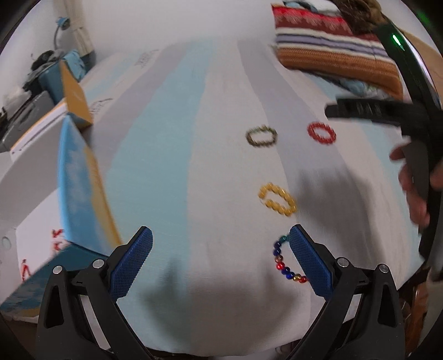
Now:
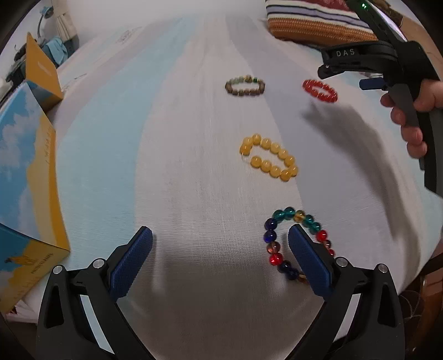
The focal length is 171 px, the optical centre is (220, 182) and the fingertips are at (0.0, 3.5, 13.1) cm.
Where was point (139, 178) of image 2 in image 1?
[190, 214]
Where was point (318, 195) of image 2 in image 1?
[310, 225]
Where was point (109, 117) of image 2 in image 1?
[153, 157]
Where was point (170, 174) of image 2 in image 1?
[213, 210]
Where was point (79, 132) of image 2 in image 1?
[125, 167]
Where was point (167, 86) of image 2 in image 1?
[198, 131]
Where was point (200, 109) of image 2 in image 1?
[229, 158]
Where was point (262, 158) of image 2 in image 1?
[273, 200]
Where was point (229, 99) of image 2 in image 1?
[250, 149]
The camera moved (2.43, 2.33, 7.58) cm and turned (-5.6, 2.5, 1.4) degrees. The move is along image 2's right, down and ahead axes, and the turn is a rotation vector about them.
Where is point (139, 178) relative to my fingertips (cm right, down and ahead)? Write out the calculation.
In image 1: (190, 214)
Lens distortion: too large to triangulate
Depth ≈ 14.1 cm
Right of the camera ≈ -7.3 cm
Down from the camera ≈ -0.3 cm
Offset = (right, down, depth) - fingertips = (-7.3, -0.3, 14.1) - (0.0, 3.5, 13.1) = (-7.3, -3.8, 1.0) cm
If I closed now, would that point be between the fingertips? no
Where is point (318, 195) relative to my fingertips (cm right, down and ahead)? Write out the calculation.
In image 1: (310, 225)
Lens distortion: too large to triangulate
Depth ≈ 14.0 cm
Right of the camera ≈ 9.1 cm
Down from the camera ≈ 1.2 cm
Offset = (right, down, depth) - fingertips = (9.1, 1.2, 14.0) - (0.0, 3.5, 13.1) = (9.1, -2.3, 0.9) cm
If I closed now, would that point be between the fingertips? no
